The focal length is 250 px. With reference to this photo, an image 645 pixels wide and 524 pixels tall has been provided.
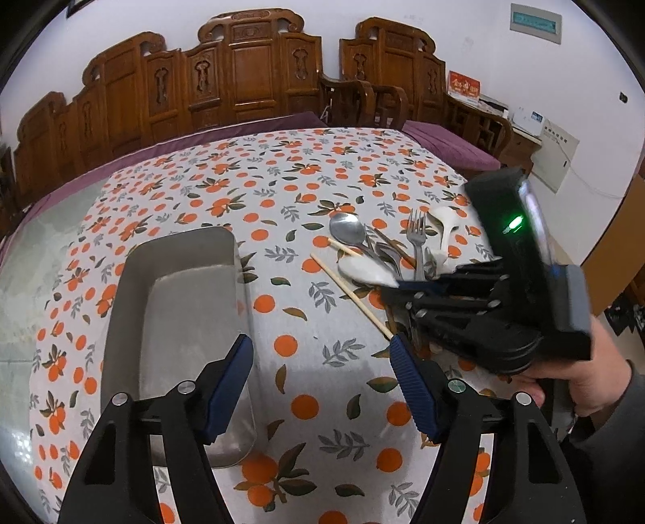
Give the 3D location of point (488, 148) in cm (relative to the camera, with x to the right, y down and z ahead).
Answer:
(88.4, -67.0, 96.9)

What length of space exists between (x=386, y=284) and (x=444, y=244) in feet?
0.441

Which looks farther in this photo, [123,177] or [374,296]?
[123,177]

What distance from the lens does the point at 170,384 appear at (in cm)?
17.3

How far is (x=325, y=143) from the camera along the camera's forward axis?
1.701 ft

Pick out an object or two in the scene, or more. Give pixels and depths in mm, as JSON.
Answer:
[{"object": "tray", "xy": [177, 258], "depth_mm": 240}]

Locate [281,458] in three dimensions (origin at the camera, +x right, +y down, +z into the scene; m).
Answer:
(-0.030, 0.138, 0.147)

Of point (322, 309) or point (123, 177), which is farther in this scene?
point (123, 177)

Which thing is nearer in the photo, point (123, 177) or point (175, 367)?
point (175, 367)

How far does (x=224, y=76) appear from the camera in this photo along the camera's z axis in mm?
842

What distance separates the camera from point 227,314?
0.224 meters

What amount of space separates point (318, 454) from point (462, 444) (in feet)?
0.469

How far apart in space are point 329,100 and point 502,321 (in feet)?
3.799

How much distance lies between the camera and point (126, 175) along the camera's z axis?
44.2 cm

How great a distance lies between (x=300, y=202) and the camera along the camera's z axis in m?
0.351

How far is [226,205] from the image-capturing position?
1.113ft

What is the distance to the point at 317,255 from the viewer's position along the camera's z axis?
282 mm

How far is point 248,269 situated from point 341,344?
0.129m
